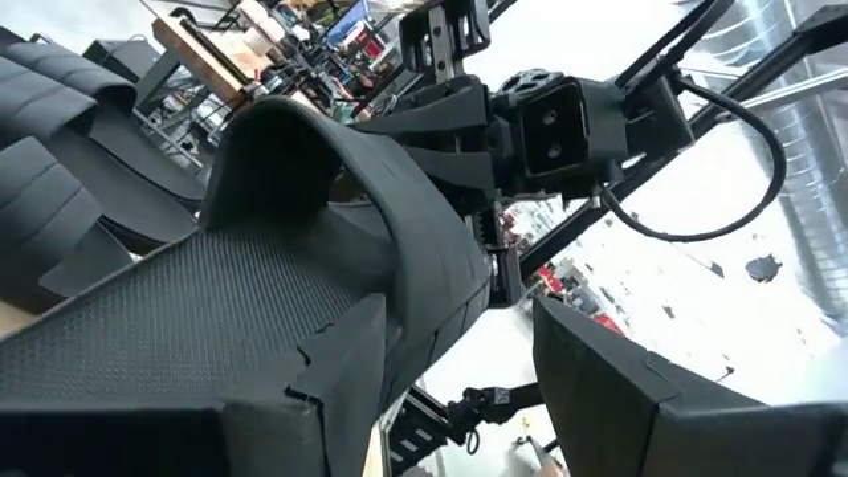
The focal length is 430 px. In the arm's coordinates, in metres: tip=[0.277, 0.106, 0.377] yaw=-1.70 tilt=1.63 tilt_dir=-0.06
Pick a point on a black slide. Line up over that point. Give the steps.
Black slide: at (48, 113)
Going straight down, the gripper lands: below the image
Gap right in the image ≈ -0.248 m
Gap up in the image ≈ 0.238 m
Image right, in the arm's axes = (cos(yaw), sin(yaw)) = (cos(-1.70), sin(-1.70)) = (-0.129, -0.992)
Image up, in the arm's axes = (-sin(yaw), cos(yaw)) = (0.992, -0.129)
Move = gap right × image right + gap up × image up = -0.248 × (-0.129, -0.992) + 0.238 × (0.992, -0.129) = (0.268, 0.215) m
Target = tip + move = (0.277, 0.106) + (0.268, 0.215) = (0.545, 0.321) m
Distance to move = √(0.268² + 0.215²) = 0.344 m
Already lined up (within 0.02 m)? 0.344 ≥ 0.02, so no
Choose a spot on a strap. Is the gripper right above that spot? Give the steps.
Strap: at (48, 207)
Going straight down, the gripper lands: below the image
Gap right in the image ≈ -0.175 m
Gap up in the image ≈ 0.176 m
Image right, in the arm's axes = (cos(yaw), sin(yaw)) = (cos(-1.70), sin(-1.70)) = (-0.129, -0.992)
Image up, in the arm's axes = (-sin(yaw), cos(yaw)) = (0.992, -0.129)
Move = gap right × image right + gap up × image up = -0.175 × (-0.129, -0.992) + 0.176 × (0.992, -0.129) = (0.197, 0.151) m
Target = tip + move = (0.277, 0.106) + (0.197, 0.151) = (0.474, 0.257) m
Distance to move = √(0.197² + 0.151²) = 0.248 m
Lined up (within 0.02 m)? 0.248 ≥ 0.02, so no
